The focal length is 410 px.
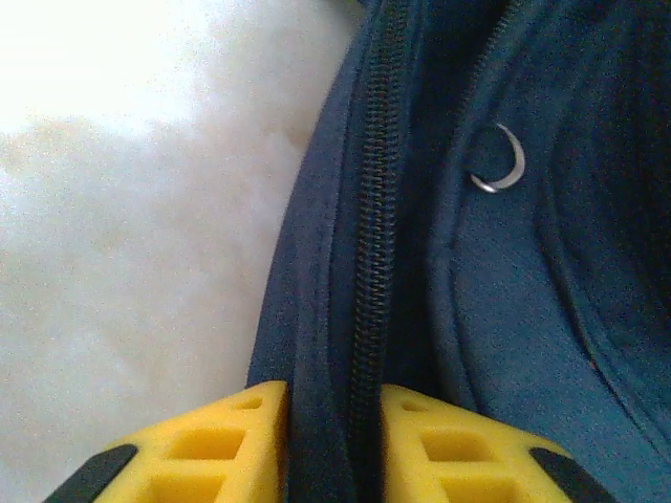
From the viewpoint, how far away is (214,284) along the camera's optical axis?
0.382 feet

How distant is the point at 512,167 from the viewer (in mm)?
150

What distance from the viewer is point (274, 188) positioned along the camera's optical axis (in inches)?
4.94

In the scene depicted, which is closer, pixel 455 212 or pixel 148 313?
pixel 148 313

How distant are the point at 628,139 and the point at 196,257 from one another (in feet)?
0.552

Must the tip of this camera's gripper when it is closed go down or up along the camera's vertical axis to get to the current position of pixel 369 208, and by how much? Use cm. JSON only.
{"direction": "up", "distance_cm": 4.4}

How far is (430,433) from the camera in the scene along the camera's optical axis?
0.232 feet

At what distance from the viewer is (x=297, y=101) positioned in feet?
0.428

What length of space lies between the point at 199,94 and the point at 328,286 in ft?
0.244

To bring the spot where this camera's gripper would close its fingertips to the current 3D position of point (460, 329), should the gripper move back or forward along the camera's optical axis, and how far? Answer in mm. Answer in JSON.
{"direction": "forward", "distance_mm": 42}

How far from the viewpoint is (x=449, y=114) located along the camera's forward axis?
140 millimetres

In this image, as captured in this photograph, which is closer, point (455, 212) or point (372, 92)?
point (372, 92)

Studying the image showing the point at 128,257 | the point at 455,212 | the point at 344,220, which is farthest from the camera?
the point at 455,212

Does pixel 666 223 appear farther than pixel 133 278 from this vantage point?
Yes

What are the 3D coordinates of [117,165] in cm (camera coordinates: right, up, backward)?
(-5.6, 2.4, -10.9)

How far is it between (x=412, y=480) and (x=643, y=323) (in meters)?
0.151

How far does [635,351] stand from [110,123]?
19.7 centimetres

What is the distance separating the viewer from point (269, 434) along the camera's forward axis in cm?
6.9

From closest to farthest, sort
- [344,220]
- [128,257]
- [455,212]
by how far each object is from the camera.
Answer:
[344,220]
[128,257]
[455,212]

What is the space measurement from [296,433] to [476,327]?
8.1cm

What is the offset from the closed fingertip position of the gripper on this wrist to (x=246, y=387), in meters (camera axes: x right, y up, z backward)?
(-0.022, 0.000, -0.014)

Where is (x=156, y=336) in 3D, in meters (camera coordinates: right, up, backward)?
(-0.046, -0.022, -0.110)

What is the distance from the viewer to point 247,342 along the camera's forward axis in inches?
4.67

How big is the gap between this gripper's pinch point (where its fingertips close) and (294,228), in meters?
0.043

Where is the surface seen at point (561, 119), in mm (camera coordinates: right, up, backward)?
(90, 52, -158)

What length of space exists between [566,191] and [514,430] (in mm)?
121

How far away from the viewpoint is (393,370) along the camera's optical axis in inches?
5.03
